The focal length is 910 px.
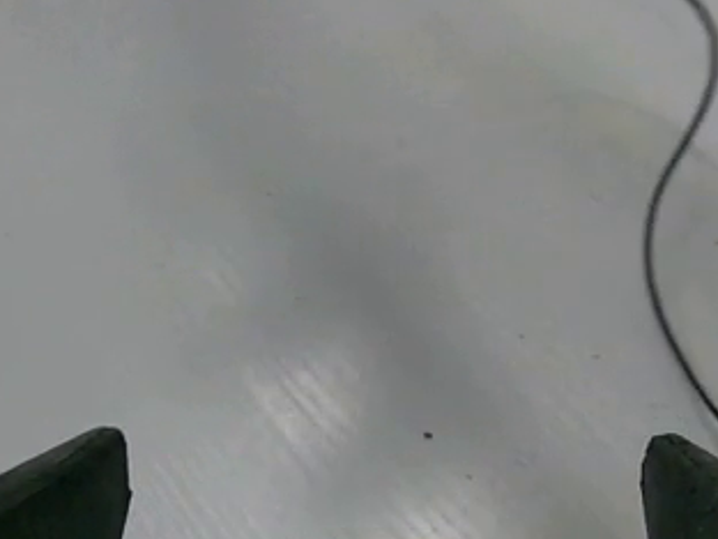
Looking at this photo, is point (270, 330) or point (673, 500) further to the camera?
point (270, 330)

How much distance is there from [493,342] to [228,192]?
0.392 feet

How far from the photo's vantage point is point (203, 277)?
13.42 inches

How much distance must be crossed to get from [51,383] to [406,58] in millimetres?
186

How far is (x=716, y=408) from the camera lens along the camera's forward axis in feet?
0.955

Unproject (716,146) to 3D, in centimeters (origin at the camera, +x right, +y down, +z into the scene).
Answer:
(13.5, -4.6, 33.5)

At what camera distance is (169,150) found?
369 millimetres

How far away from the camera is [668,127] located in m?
0.342

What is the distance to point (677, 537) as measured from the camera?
0.410 feet

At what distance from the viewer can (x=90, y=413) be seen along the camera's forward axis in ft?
1.060

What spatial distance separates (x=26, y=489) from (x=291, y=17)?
1.011 feet

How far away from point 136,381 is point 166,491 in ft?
0.141

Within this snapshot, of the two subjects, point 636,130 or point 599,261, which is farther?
point 636,130

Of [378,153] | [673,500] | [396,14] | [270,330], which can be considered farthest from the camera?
[396,14]

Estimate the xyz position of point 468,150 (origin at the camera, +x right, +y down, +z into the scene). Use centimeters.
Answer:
(4.2, -4.5, 34.9)

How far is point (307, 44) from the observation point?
15.08 inches

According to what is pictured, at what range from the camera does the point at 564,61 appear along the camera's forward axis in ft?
1.187

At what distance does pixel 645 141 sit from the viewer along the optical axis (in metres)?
0.340

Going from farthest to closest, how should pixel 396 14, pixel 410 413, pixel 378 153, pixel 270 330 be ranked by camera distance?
pixel 396 14 → pixel 378 153 → pixel 270 330 → pixel 410 413

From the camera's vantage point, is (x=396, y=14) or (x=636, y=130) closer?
(x=636, y=130)

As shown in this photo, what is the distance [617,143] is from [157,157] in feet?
0.590

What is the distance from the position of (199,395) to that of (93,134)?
0.125 meters

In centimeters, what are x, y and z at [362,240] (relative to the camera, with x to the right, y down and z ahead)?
(0.2, -1.0, 33.8)
